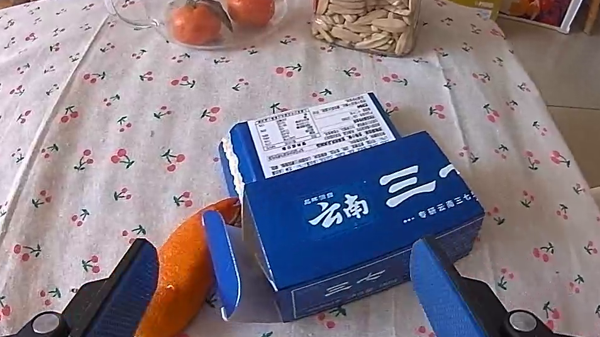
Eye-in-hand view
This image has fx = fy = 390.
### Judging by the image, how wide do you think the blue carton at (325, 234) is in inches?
2.7 inches wide.

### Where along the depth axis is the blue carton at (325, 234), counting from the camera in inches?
Around 6.4 inches.

